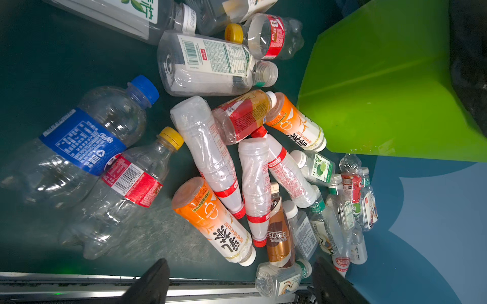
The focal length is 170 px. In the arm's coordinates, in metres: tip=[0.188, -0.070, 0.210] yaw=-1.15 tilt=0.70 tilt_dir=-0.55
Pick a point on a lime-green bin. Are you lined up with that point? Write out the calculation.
Lime-green bin: at (379, 97)
Spot straight below the gripper: (162, 191)
Error right in the picture ≈ 0.297 m
Error up in the picture ≈ 0.135 m
Picture right, in the arm's axes = (cos(yaw), sin(yaw)) = (cos(-1.15), sin(-1.15)) = (0.408, -0.913)
Picture up, in the arm's axes = (-sin(yaw), cos(yaw)) = (0.913, 0.408)
Move = error right × picture right + error up × picture up = 0.297 × (0.408, -0.913) + 0.135 × (0.913, 0.408) = (0.244, -0.216) m
Goal = tip + move = (0.188, -0.070) + (0.244, -0.216) = (0.432, -0.286) m
Length of the move = √(0.244² + (-0.216)²) = 0.326 m
Lined up (within 0.02 m)? 0.326 ≥ 0.02, so no
